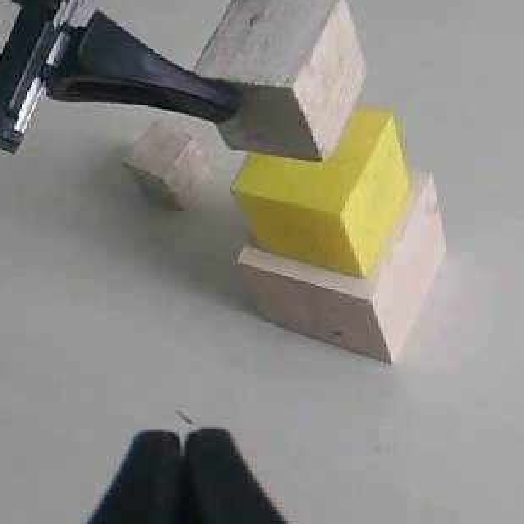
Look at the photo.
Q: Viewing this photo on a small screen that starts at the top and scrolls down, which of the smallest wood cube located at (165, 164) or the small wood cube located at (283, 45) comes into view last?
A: the smallest wood cube
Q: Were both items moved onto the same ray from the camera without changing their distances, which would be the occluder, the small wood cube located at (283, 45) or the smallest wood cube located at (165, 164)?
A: the small wood cube
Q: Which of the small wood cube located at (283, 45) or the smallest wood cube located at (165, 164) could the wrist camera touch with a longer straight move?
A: the smallest wood cube
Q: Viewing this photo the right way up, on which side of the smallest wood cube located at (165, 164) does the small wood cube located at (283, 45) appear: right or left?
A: right
